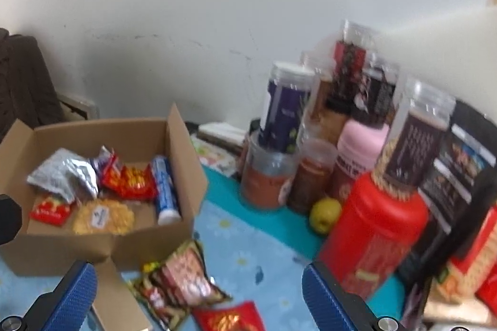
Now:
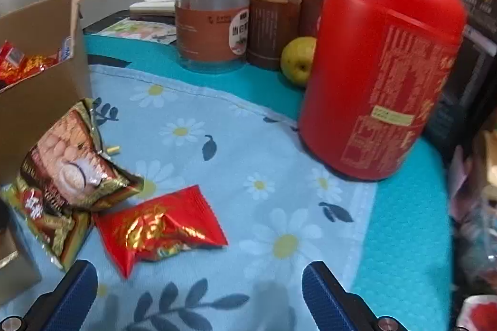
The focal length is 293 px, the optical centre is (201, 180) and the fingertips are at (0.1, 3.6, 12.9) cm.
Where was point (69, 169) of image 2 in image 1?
[191, 285]
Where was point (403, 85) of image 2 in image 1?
[376, 262]
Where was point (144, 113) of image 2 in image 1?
[217, 241]
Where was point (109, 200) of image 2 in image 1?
[209, 304]
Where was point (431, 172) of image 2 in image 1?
[393, 301]
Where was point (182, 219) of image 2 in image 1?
[246, 319]
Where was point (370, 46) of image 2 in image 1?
[361, 240]
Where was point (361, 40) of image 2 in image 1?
[358, 235]
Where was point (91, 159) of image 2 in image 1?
[204, 282]
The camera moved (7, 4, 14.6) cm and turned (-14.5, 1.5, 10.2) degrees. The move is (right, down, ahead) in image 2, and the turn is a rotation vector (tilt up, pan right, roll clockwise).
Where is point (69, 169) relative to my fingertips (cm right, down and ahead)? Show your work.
Same point in image 1: (191, 285)
Lens distortion: too large to triangulate
Depth ≈ 15.3 cm
Right of the camera ≈ -7.4 cm
Down from the camera ≈ -0.7 cm
From the fingertips = (right, down, depth) − fingertips = (-7.4, -0.7, 15.3) − (0.1, 3.6, 12.9) = (-7.5, -4.3, 2.4) cm
Would the fingertips close on that exact spot? no
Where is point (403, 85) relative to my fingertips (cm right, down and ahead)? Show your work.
Same point in image 1: (376, 262)
Lens distortion: too large to triangulate
Depth ≈ 13.4 cm
Right of the camera ≈ 11.8 cm
Down from the camera ≈ -5.6 cm
From the fingertips = (right, down, depth) − fingertips = (11.8, -5.6, 13.4) − (0.1, 3.6, 12.9) = (11.7, -9.2, 0.5) cm
Would the fingertips close on that exact spot? no
